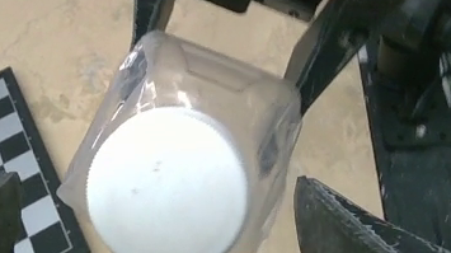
Q1. Lateral offset, tool tip to the small bottle at pixel column 179, row 167, in inches?
A1. 0.3 in right.

